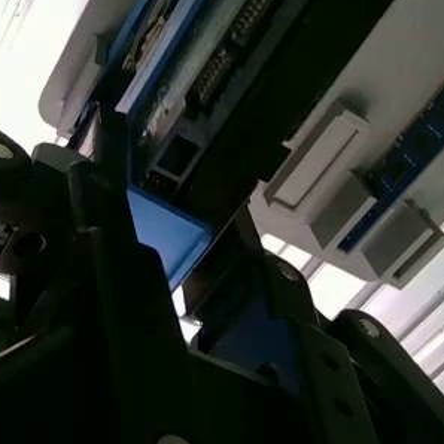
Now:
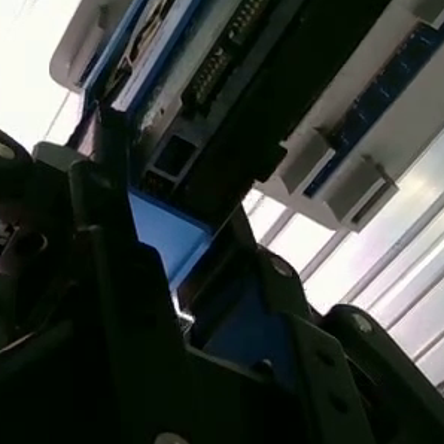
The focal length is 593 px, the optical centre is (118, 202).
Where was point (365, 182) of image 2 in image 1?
[410, 234]
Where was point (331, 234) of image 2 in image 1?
[366, 283]
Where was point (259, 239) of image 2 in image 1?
hidden
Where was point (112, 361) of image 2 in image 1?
on the gripper
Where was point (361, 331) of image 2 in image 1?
on the gripper
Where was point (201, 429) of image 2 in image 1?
on the gripper
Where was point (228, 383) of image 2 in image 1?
on the gripper
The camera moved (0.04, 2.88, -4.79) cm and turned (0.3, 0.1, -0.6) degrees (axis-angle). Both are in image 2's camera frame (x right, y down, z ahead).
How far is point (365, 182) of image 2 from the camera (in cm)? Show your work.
Same point in image 1: (410, 234)
Lens distortion: small
Corrected for the turn = (410, 234) rotated by (-0.3, -0.1, 0.6) degrees = (408, 240)
Shift in y = 240 - 182 = 58 px
Pixels from centre = 240 - 202 = 38 px
Depth = (focal length * move down - pixels from centre * move ahead) / shift = (593 * 2.88 - 38 * (-4.79)) / 58 = (1707.84 - (-182.02)) / 58 = 1889.86 / 58 = 32.6 cm
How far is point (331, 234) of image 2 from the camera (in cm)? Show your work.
Same point in image 1: (366, 283)
Lens distortion: small
Corrected for the turn = (366, 283) rotated by (-0.3, -0.1, 0.6) degrees = (364, 289)
Shift in y = 289 - 234 = 55 px
Pixels from centre = 289 - 202 = 87 px
Depth = (focal length * move down - pixels from centre * move ahead) / shift = (593 * 2.88 - 87 * (-4.79)) / 55 = (1707.84 - (-416.73)) / 55 = 2124.57 / 55 = 38.6 cm
